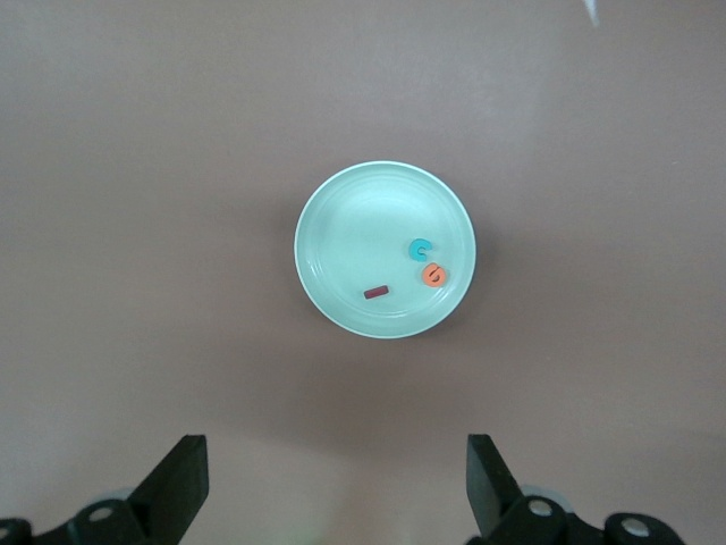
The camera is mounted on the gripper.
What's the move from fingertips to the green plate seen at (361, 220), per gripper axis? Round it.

0 cm right; 10 cm up; 34 cm forward

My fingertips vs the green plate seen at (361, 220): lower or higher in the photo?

lower

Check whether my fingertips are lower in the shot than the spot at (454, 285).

yes

